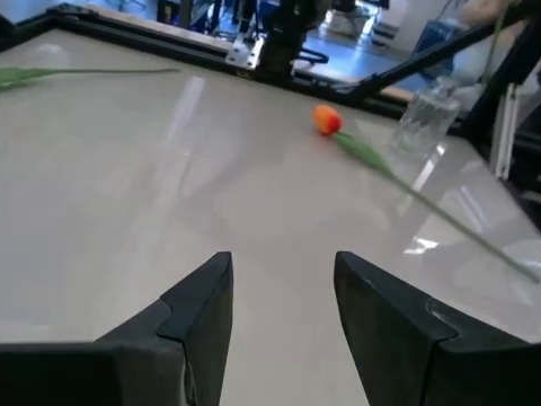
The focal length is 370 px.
depth of pixel (233, 389)
I need it in inches. Reply in plain English.
Answer:
The depth is 8.5 in.
Now find how far pixel (233, 389) is from pixel (20, 140). I need it in inches. Reply in plain English.
Answer:
approx 11.8 in
So how far is pixel (442, 238) from pixel (79, 298)? I need it in inches. Reply in plain English.
Answer:
About 14.0 in apart.
What distance separates pixel (532, 282) from the camera? I need it in inches. Reply in plain English.
Answer:
15.1 in from the camera.
Determine the additional camera distance of pixel (437, 16) over pixel (79, 298). I need it in inches. Reply in plain English.
Answer:
Depth difference is 138.1 in.
